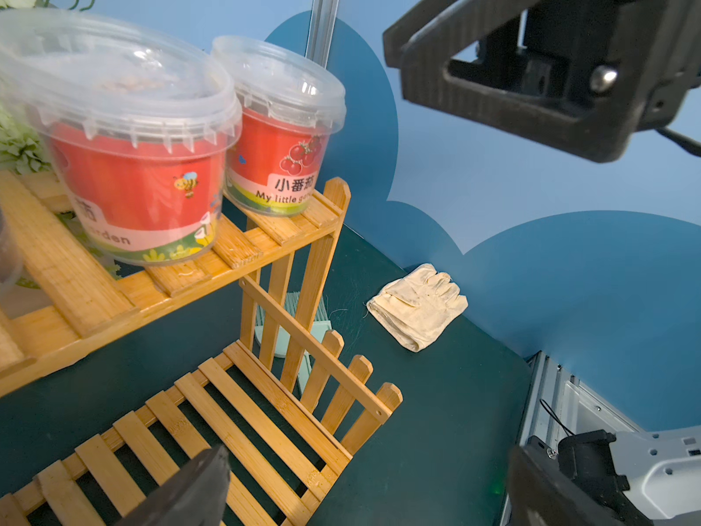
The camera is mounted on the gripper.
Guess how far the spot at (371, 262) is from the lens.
Roughly 61.8 centimeters.
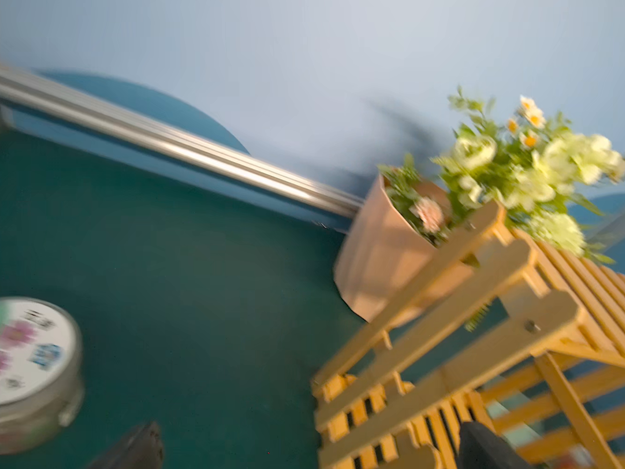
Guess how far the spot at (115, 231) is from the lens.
Roughly 38.9 centimeters.
